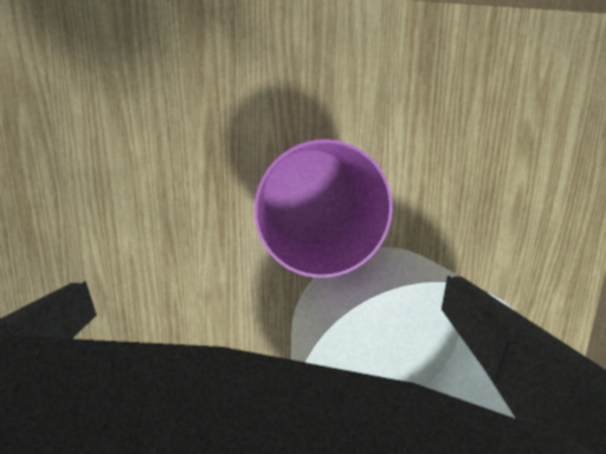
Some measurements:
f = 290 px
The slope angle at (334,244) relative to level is 89°.
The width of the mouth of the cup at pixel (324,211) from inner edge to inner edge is 8.9 cm.
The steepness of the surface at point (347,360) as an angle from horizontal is 0°.
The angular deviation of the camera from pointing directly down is 13°.
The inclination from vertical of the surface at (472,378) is 2°.
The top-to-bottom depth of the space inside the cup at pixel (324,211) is 8.2 cm.
